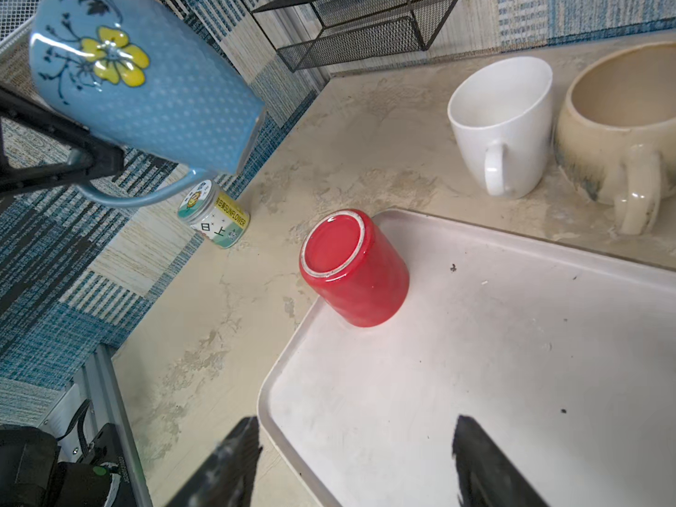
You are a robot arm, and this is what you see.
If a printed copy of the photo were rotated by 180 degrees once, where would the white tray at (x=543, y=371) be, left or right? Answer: Left
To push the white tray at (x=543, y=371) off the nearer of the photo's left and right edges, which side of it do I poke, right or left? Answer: Left
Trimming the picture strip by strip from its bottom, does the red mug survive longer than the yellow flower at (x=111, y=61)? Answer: No
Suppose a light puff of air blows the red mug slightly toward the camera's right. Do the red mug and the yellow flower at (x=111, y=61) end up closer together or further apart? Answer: Further apart
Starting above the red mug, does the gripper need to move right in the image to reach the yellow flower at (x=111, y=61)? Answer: No
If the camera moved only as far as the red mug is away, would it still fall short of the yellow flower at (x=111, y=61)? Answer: No
